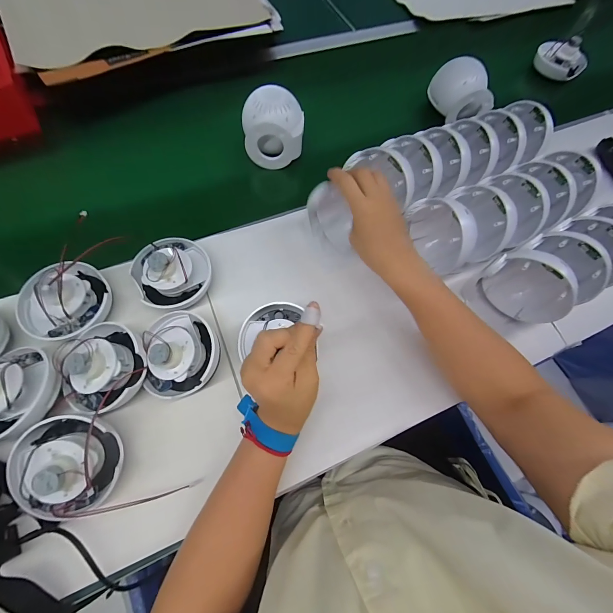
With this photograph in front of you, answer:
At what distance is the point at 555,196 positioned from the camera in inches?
17.17

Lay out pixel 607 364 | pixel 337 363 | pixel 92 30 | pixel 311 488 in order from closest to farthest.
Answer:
1. pixel 311 488
2. pixel 337 363
3. pixel 92 30
4. pixel 607 364

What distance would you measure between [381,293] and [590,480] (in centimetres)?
29.4

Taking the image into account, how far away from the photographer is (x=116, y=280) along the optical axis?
426 mm

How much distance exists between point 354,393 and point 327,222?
26.6 cm

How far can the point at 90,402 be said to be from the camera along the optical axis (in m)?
0.36

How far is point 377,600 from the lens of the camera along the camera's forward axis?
21.0 centimetres

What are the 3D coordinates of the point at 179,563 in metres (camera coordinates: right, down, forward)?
(-0.123, 0.250, 0.291)

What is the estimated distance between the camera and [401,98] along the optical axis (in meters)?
0.64

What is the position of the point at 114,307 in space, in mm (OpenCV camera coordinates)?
(-272, 1, 422)

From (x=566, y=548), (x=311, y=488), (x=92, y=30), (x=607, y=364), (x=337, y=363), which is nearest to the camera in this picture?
(x=566, y=548)

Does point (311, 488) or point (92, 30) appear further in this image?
point (92, 30)

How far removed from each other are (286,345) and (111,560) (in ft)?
1.05

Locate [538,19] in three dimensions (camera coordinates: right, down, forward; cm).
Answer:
(56.9, -70.4, 73.2)

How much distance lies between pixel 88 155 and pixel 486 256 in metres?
0.81

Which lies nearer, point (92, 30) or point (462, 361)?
point (462, 361)

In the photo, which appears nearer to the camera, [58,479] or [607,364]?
[58,479]

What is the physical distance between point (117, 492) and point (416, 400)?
388 mm

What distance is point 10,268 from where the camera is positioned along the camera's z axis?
0.80m

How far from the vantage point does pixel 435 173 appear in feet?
1.42

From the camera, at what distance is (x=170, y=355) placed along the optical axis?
34.5 cm

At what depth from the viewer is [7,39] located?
0.51 m

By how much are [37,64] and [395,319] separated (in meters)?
0.75
